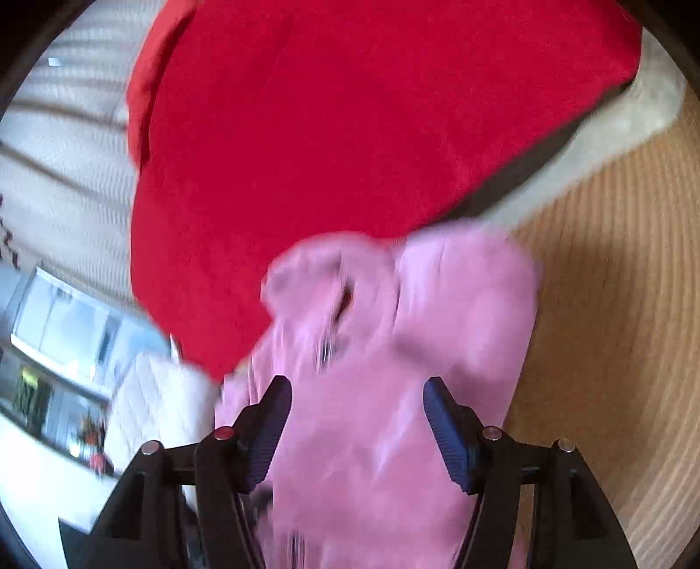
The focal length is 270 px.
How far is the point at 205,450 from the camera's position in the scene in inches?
2.40

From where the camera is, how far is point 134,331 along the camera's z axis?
101.8cm

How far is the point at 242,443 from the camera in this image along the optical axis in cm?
6.9

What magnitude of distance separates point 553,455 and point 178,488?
0.381 feet

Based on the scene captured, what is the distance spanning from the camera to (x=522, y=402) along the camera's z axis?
151 millimetres

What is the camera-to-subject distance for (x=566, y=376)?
13.2 cm

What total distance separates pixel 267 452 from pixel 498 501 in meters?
0.07

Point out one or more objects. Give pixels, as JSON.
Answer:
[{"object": "tan mat", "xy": [613, 307]}, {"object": "jacket", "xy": [385, 394]}]

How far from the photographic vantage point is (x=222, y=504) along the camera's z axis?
4.3 centimetres

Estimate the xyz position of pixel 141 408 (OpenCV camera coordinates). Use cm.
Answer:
(-78.1, 38.2, 70.5)

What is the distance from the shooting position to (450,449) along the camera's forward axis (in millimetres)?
79

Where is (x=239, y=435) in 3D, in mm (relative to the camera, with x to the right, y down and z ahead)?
(-36, 41, 72)

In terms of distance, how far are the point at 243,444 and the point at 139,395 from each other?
3.512ft

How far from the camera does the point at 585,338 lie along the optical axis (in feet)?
0.42

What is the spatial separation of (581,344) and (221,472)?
0.20m
